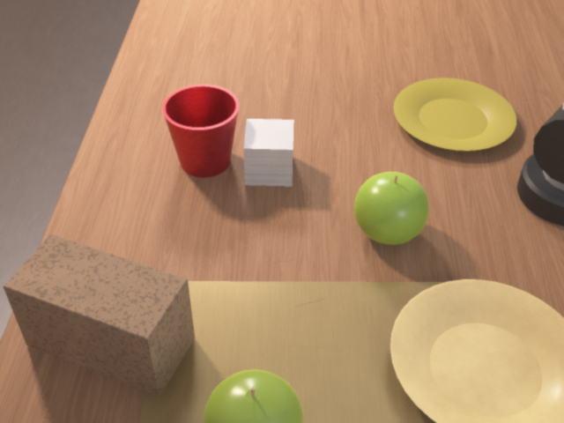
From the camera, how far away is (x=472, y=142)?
912 millimetres

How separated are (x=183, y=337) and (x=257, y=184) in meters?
0.252

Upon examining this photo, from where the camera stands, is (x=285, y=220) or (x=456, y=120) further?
(x=456, y=120)

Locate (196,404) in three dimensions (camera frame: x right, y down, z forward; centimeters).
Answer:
(-7.8, 17.4, 65.1)

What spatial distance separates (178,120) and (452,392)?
0.451 meters

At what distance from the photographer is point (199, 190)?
0.858 meters

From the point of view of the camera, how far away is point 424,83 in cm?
100.2

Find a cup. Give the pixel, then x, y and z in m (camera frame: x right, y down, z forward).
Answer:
(202, 143), at (-0.091, -0.078, 0.825)

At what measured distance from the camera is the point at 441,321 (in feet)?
2.334

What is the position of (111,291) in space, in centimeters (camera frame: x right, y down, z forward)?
(-14.9, 7.0, 63.0)

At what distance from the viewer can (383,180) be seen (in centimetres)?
76.4

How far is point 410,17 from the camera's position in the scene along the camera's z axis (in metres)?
1.161

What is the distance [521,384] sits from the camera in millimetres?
665

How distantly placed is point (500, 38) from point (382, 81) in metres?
0.230

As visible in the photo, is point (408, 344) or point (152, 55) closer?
point (408, 344)

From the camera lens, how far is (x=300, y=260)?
0.779m

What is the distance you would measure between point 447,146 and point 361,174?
11.6 cm

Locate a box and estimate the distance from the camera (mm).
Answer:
(103, 313), 613 mm

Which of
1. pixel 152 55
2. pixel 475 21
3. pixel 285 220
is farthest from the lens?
pixel 475 21
